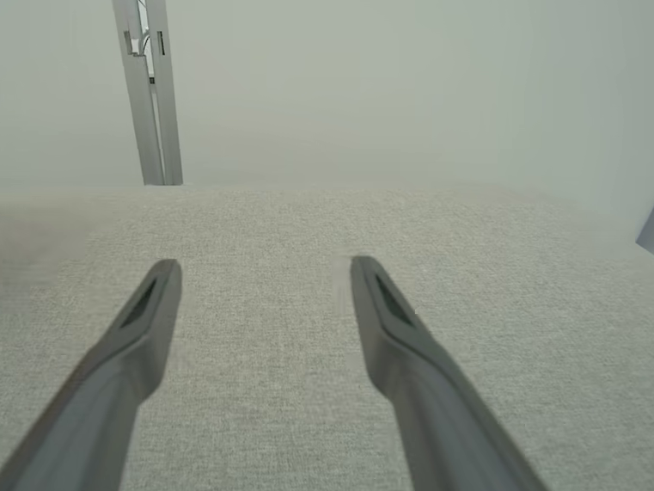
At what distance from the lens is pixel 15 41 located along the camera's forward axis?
23.02 inches

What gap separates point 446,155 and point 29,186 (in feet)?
2.538

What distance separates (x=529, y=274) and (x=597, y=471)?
161mm

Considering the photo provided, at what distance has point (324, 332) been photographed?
0.887ft

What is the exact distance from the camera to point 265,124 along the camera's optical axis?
72.8 cm

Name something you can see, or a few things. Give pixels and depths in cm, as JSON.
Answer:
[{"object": "grey metal post", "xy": [161, 78], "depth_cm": 65.8}, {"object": "pale wall panel", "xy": [388, 58], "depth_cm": 70.9}]

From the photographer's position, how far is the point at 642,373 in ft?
0.906

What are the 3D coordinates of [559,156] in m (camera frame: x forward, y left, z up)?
(0.852, -0.418, 0.163)

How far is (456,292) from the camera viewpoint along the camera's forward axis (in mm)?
322

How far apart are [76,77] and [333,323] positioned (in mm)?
634

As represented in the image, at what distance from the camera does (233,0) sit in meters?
0.621

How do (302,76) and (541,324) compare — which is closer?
(541,324)

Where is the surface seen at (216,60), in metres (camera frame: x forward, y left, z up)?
(0.660, 0.178, 0.300)

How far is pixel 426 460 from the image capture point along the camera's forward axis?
0.070 meters

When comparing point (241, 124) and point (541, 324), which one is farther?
point (241, 124)

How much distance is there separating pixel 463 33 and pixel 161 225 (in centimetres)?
59.7

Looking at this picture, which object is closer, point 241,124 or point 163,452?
point 163,452

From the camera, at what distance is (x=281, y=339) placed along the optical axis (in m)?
0.260
